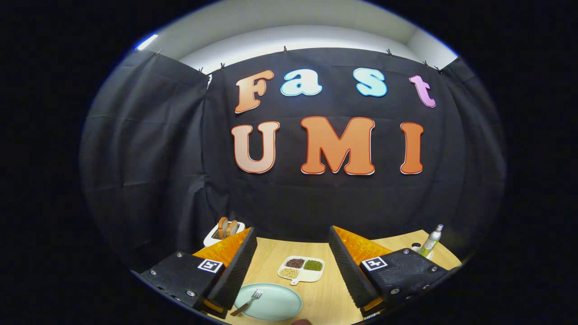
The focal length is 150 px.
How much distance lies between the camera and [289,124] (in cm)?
73.2

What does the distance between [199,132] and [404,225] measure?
1467 mm

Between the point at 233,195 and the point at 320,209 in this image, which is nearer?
the point at 320,209

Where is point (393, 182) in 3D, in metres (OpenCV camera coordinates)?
(0.502, 0.082, 0.617)

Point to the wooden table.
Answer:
[334, 293]

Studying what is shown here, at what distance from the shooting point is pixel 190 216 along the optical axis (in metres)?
0.745

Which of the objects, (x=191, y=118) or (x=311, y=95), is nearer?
(x=311, y=95)

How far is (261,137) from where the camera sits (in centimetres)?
78.2

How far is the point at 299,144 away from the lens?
72.9 cm

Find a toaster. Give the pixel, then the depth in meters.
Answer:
[224, 231], 0.433 meters

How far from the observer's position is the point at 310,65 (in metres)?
0.664

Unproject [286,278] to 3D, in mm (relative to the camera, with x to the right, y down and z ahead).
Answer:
(-25, 433, 368)

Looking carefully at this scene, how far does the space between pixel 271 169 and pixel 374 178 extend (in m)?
0.535

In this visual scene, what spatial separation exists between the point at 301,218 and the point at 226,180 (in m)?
0.551

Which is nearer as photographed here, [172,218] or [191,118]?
[172,218]

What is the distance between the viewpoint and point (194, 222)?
770 mm

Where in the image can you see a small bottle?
[431, 240]

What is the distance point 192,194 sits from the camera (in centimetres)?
78.1

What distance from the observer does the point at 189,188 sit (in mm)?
786

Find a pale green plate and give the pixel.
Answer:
(280, 306)

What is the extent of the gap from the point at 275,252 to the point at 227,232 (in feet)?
0.873

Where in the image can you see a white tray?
[301,269]
